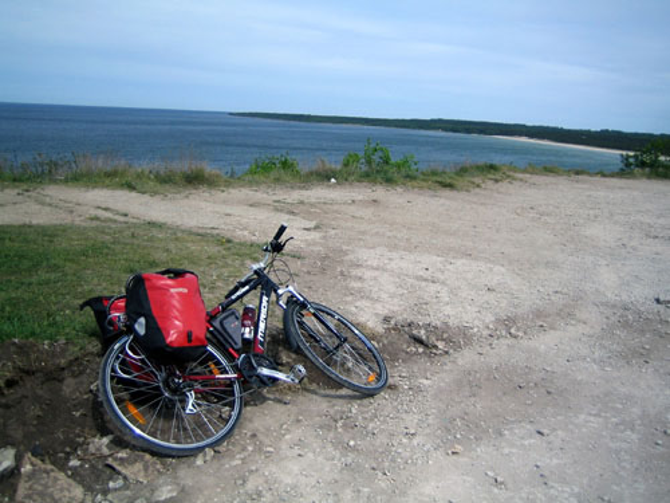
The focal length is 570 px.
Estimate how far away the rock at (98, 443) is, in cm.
336.4
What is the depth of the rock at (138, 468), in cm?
328.3
